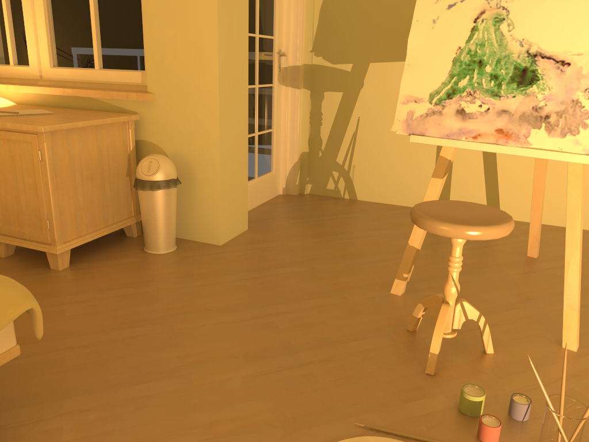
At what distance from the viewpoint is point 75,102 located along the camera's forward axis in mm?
3100

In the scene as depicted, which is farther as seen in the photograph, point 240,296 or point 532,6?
point 240,296

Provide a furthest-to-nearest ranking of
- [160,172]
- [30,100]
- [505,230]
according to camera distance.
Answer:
1. [30,100]
2. [160,172]
3. [505,230]

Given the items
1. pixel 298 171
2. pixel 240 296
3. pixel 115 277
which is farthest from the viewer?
pixel 298 171

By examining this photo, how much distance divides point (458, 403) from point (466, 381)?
135mm

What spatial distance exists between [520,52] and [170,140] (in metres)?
1.85

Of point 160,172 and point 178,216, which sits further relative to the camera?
point 178,216

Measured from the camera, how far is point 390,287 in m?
2.48

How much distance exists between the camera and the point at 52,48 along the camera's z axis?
10.7ft

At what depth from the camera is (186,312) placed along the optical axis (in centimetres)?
217

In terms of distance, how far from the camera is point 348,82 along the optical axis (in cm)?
383

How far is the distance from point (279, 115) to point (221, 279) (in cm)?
182

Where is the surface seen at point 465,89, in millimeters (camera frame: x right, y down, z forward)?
(710, -547, 2124)

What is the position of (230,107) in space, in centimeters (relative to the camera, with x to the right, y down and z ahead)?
(-36, -63, 285)

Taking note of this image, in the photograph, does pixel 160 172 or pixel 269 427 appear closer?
pixel 269 427

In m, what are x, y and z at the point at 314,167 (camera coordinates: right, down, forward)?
(0.16, -0.43, 4.12)

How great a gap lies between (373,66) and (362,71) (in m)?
0.08

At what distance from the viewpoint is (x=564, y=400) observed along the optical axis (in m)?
1.44

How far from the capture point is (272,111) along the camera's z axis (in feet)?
12.6

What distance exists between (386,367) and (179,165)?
170 cm

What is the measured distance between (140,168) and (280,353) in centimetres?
134

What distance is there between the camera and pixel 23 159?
2.44 m

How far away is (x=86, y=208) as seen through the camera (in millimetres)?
2685
